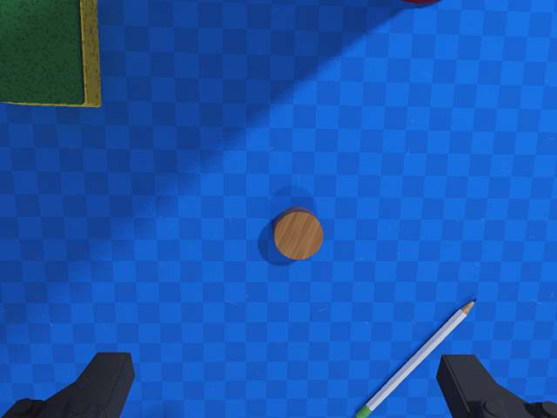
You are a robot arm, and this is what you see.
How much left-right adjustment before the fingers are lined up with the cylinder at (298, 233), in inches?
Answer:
0.5 inches right or so.
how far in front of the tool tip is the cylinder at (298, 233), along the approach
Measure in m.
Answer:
Roughly 0.163 metres ahead of the tips.
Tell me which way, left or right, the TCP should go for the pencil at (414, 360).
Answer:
Right.
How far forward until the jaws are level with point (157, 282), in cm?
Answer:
Around 16.6 centimetres to go.
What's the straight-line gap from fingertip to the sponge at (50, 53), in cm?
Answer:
Close to 23.8 centimetres.
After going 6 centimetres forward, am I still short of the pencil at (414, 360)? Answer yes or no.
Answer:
yes
